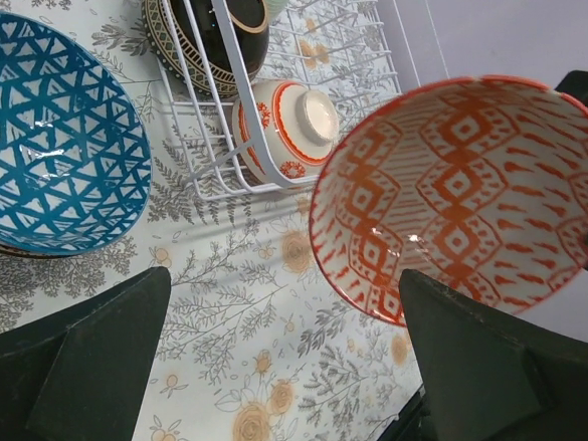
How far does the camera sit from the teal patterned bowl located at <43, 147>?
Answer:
About 228 mm
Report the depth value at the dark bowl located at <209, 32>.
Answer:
About 300 mm
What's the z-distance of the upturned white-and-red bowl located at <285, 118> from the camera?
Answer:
About 344 mm
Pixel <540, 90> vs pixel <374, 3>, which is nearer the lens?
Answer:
Pixel <540, 90>
